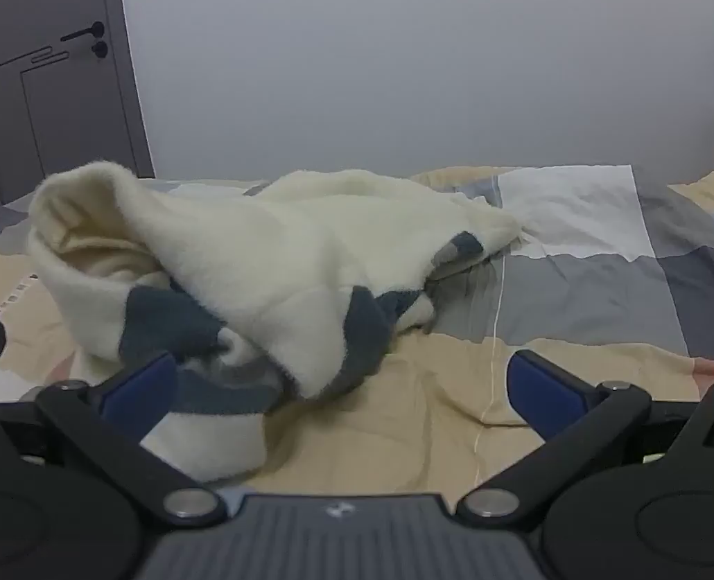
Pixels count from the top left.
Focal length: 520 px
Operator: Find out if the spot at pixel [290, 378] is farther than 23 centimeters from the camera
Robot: yes
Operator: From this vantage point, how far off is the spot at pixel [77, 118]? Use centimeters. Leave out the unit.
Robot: 172
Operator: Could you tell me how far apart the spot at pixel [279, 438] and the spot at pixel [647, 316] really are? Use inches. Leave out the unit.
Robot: 15
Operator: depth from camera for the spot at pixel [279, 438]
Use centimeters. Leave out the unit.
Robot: 38
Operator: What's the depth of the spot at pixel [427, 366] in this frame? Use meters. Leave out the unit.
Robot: 0.44
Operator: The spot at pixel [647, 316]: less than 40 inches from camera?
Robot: yes
